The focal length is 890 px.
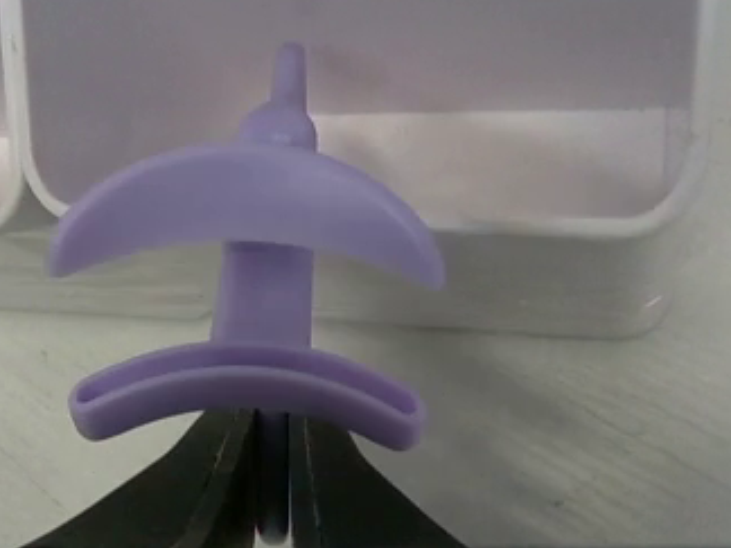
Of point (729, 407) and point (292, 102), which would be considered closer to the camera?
point (292, 102)

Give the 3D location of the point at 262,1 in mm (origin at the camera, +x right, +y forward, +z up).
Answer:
(-18, 151, 46)

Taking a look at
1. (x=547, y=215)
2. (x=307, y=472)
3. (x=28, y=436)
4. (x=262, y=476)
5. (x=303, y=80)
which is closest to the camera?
(x=307, y=472)

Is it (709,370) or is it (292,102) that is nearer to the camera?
(292,102)

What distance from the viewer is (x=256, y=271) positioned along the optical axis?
0.378ft

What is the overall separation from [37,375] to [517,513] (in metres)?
0.118

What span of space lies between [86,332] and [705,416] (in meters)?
0.137

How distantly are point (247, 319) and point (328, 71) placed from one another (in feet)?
0.248

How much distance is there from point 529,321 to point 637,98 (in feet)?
0.159

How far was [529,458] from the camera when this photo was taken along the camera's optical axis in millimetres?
169

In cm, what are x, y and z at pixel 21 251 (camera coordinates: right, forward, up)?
(-5.9, 14.7, 0.4)

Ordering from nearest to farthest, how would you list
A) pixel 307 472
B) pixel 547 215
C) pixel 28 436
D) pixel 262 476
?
pixel 307 472 → pixel 262 476 → pixel 547 215 → pixel 28 436

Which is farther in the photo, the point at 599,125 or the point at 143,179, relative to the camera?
the point at 599,125

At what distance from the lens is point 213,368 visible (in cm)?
11.0

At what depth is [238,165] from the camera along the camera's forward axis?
0.106 metres

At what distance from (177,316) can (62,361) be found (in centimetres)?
3.5

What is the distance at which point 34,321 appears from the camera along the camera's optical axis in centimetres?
21.4

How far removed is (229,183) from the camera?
0.348 ft

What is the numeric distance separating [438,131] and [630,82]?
1.63 inches

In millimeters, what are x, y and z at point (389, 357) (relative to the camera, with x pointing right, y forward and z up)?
(5, 183, -17)

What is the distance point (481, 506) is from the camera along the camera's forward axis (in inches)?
6.66

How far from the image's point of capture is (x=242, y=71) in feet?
0.543

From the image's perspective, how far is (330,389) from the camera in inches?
4.22
